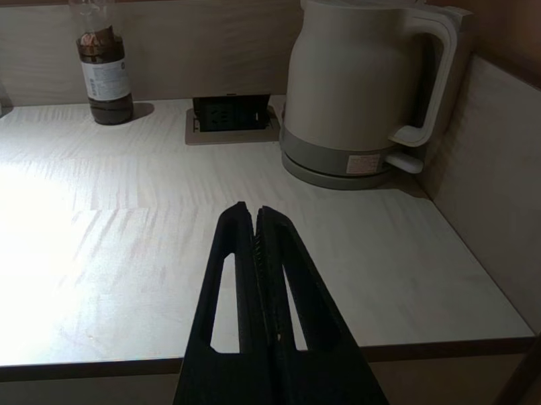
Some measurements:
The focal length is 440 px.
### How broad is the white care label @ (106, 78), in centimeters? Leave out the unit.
6.0

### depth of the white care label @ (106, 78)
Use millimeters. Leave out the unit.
612

